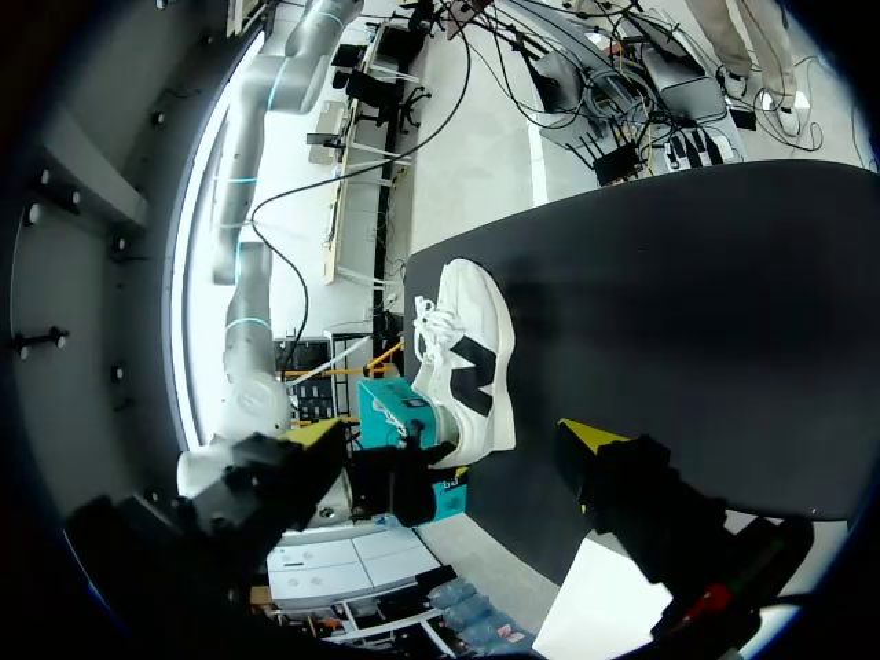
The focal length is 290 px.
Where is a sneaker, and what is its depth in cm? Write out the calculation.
Location: (465, 330)
Opposite edges: (464, 259), (464, 464)
Span in the image = 464 - 259 = 205 px
Physical span ≈ 27.8 cm
Depth = focal length · physical span / span in the image = 290 · 27.8 / 205 = 39.3 cm
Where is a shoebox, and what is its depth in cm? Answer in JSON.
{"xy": [392, 409], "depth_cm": 63.8}
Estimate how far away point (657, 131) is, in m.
0.65
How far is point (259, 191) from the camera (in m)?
2.64
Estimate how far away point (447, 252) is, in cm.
71.2
